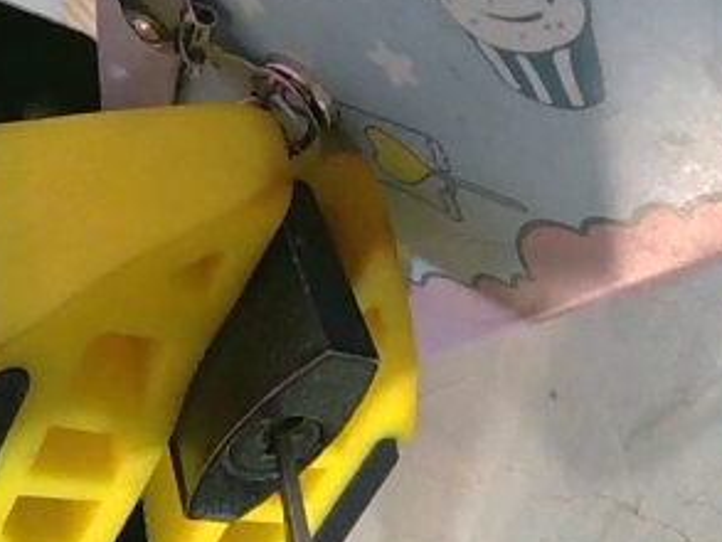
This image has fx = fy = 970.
Measured point to point, the padlock at (274, 400) and the surface at (117, 178) are 29mm apart.
The surface at (683, 348) is at a depth of 238mm.
The camera's distance to the surface at (511, 388) comes out to 328mm.
Seen from the camera, the padlock at (274, 400) lies at a depth of 102mm.
From the lens, the surface at (373, 262) is about 111mm away.
The estimated depth of the surface at (434, 429) from the camera is 395mm.
The surface at (210, 178) appears at a camera distance of 103mm.
Measured in 3D, the distance from the surface at (373, 262) to the surface at (203, 294) is 20mm.
